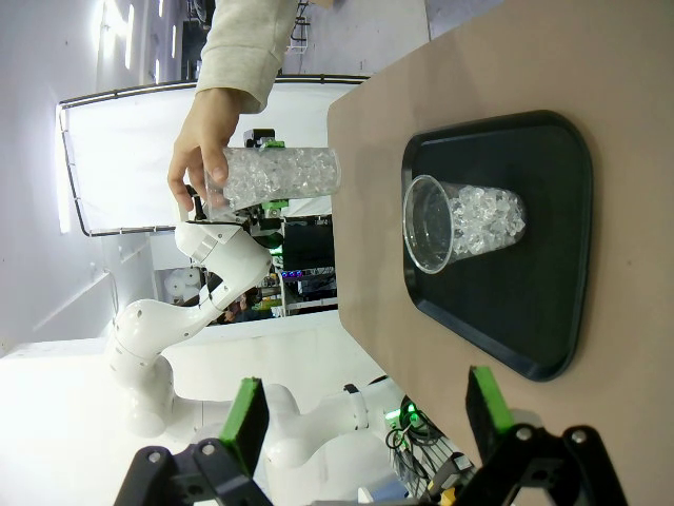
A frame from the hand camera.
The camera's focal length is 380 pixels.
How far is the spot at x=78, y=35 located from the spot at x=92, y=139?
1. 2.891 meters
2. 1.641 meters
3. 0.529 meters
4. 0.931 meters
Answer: 2. 1.641 meters
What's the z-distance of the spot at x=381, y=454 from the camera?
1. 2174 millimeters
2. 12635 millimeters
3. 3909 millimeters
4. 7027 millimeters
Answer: 1. 2174 millimeters
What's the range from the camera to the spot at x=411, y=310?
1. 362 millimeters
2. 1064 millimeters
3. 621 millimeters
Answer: 3. 621 millimeters
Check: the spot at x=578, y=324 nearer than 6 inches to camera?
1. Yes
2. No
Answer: 2. No
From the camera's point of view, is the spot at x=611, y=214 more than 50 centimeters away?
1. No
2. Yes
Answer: 1. No
